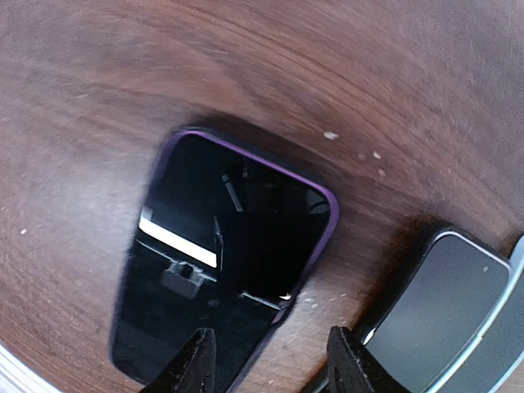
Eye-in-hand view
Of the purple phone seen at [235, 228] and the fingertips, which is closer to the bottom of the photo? the fingertips
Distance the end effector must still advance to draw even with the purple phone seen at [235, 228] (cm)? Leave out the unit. 3.1
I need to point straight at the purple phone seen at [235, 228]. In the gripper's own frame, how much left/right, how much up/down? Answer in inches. 0.5 left / 1.2 up
